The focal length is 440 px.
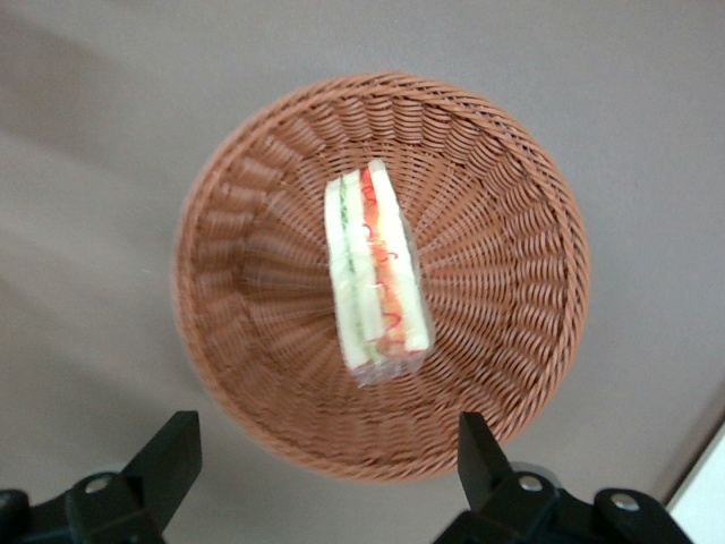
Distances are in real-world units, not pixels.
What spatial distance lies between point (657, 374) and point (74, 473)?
52.6 cm

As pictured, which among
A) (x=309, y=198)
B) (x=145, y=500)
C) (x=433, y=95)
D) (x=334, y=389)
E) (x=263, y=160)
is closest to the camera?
(x=145, y=500)

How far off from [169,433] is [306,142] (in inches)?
9.47

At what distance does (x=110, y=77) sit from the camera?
0.344 m

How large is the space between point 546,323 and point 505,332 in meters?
0.039

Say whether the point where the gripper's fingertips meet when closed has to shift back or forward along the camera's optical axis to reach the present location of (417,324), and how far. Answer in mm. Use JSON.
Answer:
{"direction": "forward", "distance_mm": 80}

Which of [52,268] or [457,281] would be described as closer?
[457,281]

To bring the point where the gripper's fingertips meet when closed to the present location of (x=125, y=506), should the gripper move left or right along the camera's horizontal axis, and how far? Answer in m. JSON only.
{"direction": "left", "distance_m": 0.041}

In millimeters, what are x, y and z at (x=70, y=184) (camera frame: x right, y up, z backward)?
(-243, 77, -359)

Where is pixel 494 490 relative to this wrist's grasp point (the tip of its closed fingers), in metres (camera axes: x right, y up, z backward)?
(0.045, -0.001, 0.053)

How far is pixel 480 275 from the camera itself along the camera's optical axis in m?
0.345

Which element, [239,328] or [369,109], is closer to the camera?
[369,109]

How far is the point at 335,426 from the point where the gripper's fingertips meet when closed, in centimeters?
20.4

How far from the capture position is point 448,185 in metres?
0.336

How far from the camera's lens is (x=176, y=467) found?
12.9 centimetres

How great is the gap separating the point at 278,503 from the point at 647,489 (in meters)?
0.331

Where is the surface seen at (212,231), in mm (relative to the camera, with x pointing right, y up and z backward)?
(-112, 34, -322)

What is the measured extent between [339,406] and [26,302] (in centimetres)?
28.5

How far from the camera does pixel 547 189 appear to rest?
0.940 ft

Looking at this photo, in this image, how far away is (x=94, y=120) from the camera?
350 millimetres

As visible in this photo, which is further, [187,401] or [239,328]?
[187,401]

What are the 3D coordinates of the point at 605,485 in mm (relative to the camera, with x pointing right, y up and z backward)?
(213, -184, -387)

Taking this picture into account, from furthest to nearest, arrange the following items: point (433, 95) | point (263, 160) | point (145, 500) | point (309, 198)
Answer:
point (309, 198) > point (263, 160) > point (433, 95) > point (145, 500)

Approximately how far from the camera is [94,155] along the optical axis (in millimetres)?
355

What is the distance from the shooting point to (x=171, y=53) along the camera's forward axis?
33.9cm

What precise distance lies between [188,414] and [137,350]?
0.278m

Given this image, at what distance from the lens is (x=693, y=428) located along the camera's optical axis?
0.375 m
